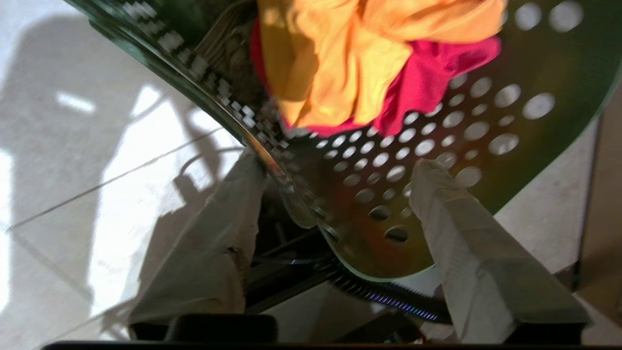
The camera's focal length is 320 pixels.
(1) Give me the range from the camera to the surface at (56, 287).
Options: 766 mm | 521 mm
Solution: 521 mm
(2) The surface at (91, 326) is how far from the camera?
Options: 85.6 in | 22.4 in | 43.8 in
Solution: 22.4 in
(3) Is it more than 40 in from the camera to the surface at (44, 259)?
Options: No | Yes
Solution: No
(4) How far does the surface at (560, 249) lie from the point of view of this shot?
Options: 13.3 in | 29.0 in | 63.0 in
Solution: 29.0 in
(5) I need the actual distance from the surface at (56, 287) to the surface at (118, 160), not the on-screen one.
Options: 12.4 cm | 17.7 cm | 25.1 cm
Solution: 25.1 cm
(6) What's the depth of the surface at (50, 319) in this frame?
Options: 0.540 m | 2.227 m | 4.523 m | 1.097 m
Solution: 0.540 m
